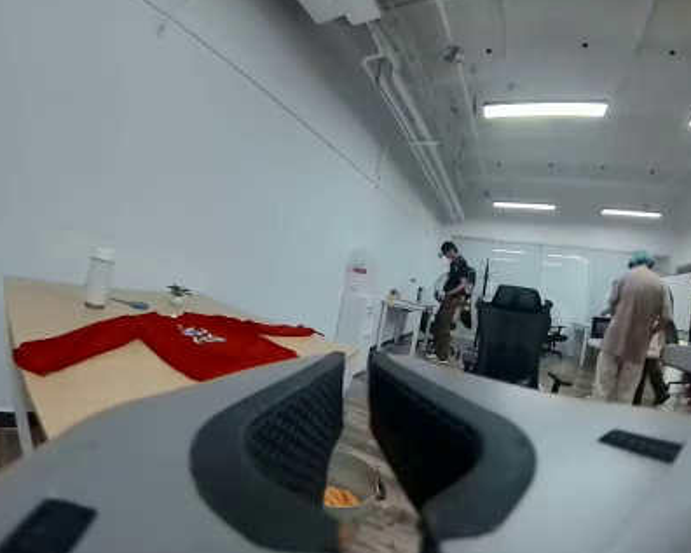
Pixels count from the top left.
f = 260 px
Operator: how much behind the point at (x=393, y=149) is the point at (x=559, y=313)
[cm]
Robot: approximately 116 centimetres
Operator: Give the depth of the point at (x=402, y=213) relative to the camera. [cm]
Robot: approximately 385 centimetres
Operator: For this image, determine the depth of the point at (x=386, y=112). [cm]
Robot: approximately 295 centimetres
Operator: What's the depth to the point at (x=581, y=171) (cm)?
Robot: approximately 378 centimetres
